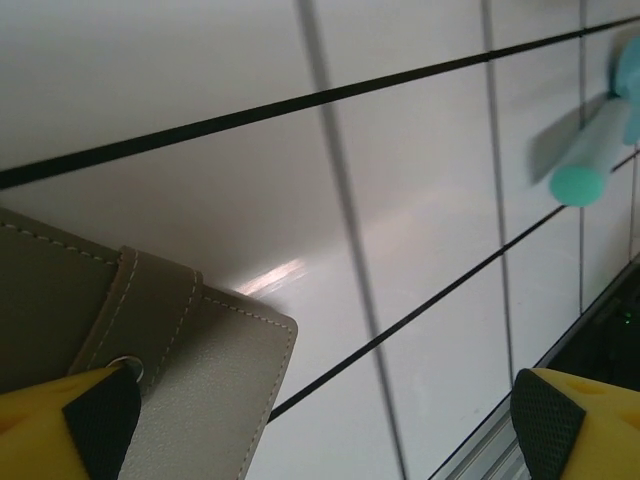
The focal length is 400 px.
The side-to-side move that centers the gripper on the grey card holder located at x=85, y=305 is 6 centimetres left.
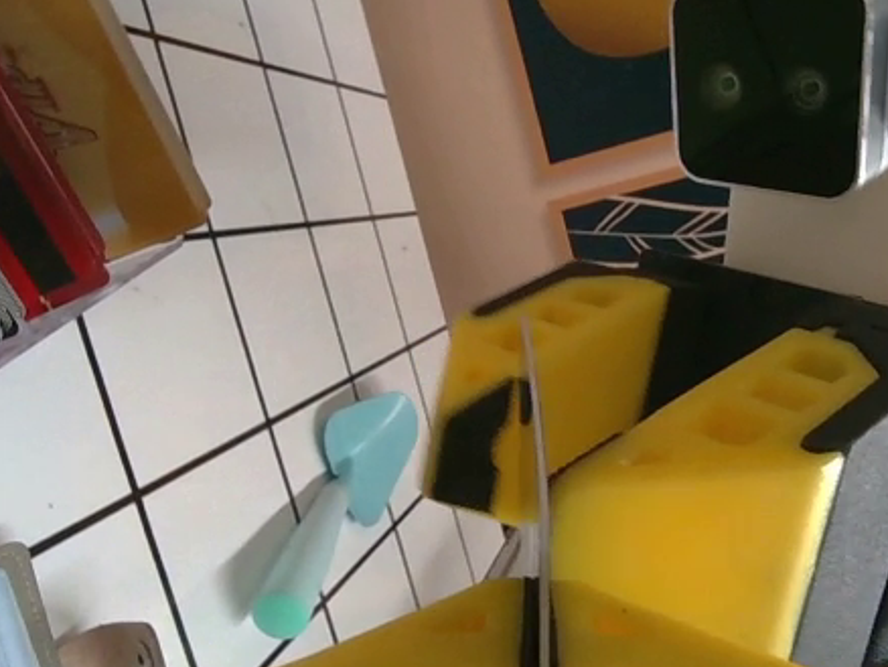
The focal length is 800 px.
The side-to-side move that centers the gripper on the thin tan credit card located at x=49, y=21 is 14 centimetres left.
